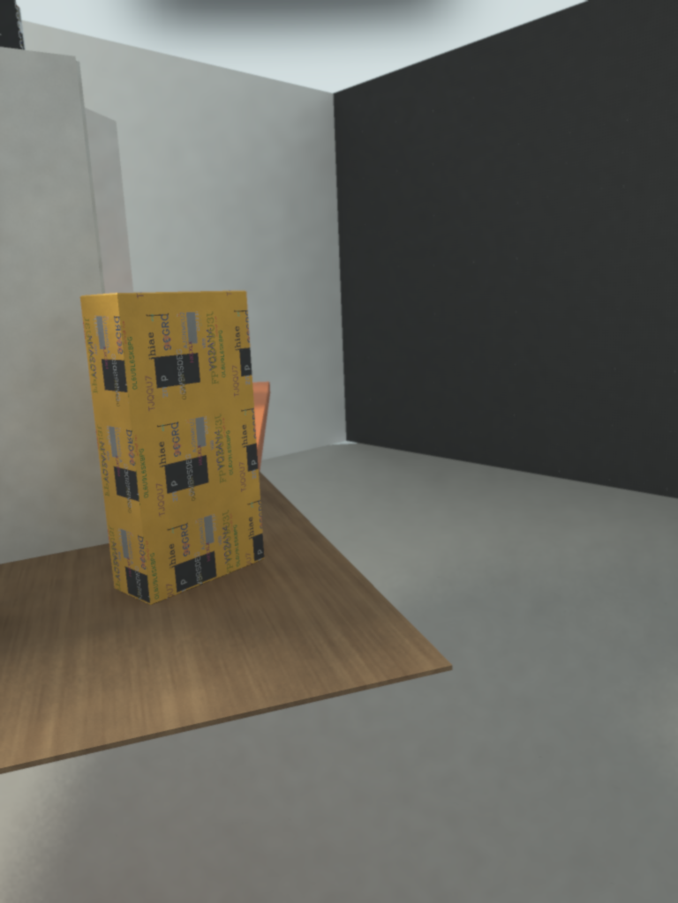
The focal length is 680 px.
The box near (175, 436) sits 39 cm from the camera.
Measured from the camera, the surface at (207, 493) is 41 cm away.
Seen from the camera, the surface at (198, 339) lies at a depth of 40 cm.
From the box near (175, 436) to the surface at (190, 387) it is 3 cm.
The surface at (401, 427) is at a depth of 487 cm.
Looking through the camera, the surface at (575, 338) is about 379 cm away.
Between the surface at (190, 387) and the surface at (35, 407), the more distant from the lens is the surface at (35, 407).
A string stretched from the surface at (575, 338) to the surface at (198, 339) would measure 371 cm.
